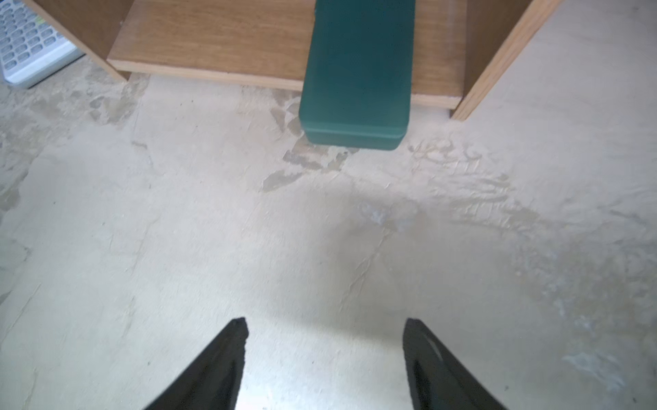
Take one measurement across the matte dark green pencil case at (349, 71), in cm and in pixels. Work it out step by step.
Actual span ~ 7.0 cm
Endpoints: (306, 69), (411, 76)
Span in the image = sqrt((411 - 306)**2 + (76 - 69)**2) = 105 px
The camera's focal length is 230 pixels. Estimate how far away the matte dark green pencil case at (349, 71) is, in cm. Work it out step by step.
Distance = focal length * actual span / span in the image = 230 * 7.0 / 105 = 15.3 cm
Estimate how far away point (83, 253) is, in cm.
18.5
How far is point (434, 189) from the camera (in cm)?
17.4
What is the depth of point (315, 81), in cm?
15.5
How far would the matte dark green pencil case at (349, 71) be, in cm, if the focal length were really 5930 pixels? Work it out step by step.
Distance = focal length * actual span / span in the image = 5930 * 7.0 / 105 = 395.3 cm
